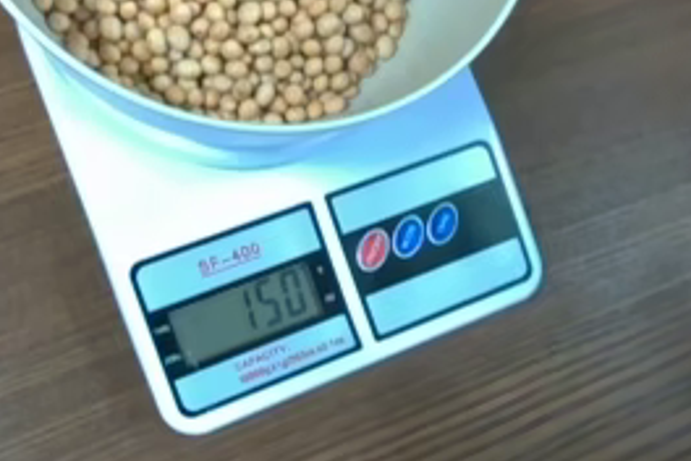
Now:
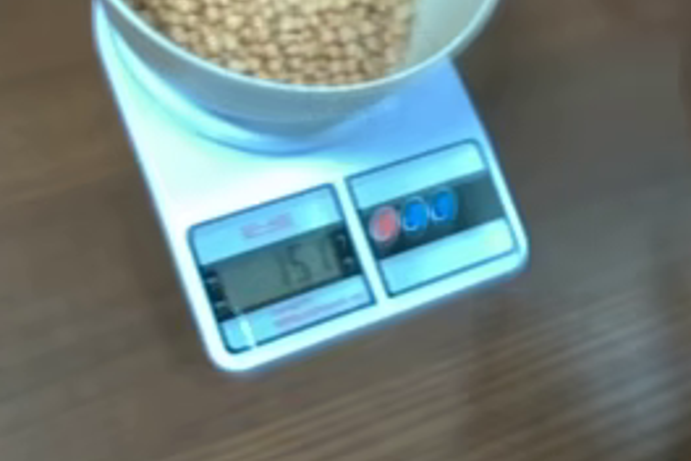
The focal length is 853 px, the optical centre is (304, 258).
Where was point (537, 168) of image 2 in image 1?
[552, 161]
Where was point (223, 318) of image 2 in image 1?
[177, 374]
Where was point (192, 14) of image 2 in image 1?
[129, 0]
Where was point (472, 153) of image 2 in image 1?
[481, 158]
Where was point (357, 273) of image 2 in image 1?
[339, 312]
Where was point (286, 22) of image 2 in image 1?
[251, 10]
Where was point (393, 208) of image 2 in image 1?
[385, 230]
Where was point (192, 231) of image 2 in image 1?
[137, 270]
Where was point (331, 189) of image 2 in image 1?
[309, 210]
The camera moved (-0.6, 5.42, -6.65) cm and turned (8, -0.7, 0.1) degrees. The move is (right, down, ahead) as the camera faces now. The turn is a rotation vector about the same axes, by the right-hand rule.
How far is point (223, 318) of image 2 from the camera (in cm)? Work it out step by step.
In image 1: (177, 374)
Lens distortion: small
Without the rotation = (177, 374) rotated by (-8, 0.7, -0.1) degrees = (184, 498)
Disparity in y = 498 - 318 = 180 px
Pixels from centre = 498 - 258 = 240 px
Depth = (focal length · move down - pixels from centre · move ahead) / disparity = (853 · 5.42 - 240 · (-6.65)) / 180 = (4623.26 - (-1596)) / 180 = 6219.26 / 180 = 34.6 cm
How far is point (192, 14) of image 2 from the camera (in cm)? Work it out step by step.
In image 1: (129, 0)
Lens distortion: small
Without the rotation = (129, 0) rotated by (-8, 0.7, -0.1) degrees = (145, 126)
Disparity in y = 126 - 14 = 112 px
Pixels from centre = 126 - 258 = -132 px
Depth = (focal length · move down - pixels from centre · move ahead) / disparity = (853 · 5.42 - (-132) · (-6.65)) / 112 = (4623.26 - 877.8) / 112 = 3745.46 / 112 = 33.4 cm
